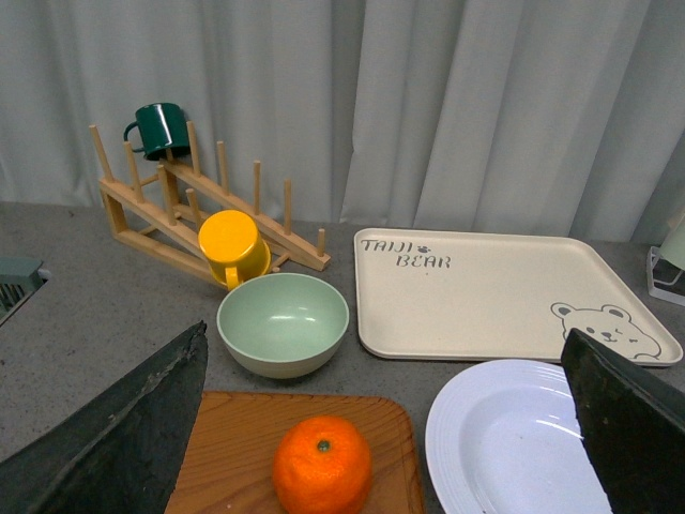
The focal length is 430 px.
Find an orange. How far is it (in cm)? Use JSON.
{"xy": [321, 465], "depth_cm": 29.2}
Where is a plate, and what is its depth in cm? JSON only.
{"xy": [512, 450], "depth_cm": 39.2}
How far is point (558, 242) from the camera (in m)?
0.723
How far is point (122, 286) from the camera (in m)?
0.563
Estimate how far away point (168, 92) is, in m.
0.643
